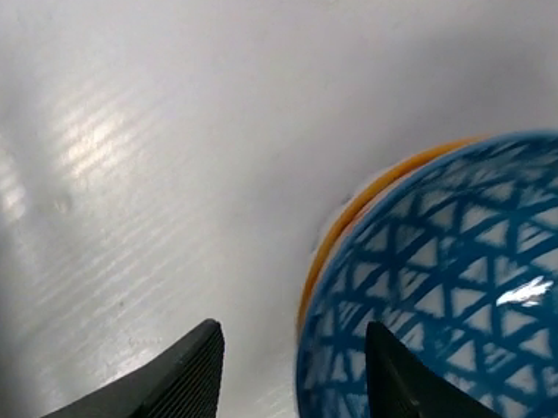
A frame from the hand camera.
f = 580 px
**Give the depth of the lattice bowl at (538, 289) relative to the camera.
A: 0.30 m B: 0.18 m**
B: 0.18 m

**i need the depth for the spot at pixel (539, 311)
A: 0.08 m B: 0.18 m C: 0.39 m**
B: 0.18 m

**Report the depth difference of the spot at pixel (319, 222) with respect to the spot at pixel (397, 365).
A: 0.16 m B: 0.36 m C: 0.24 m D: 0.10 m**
D: 0.10 m

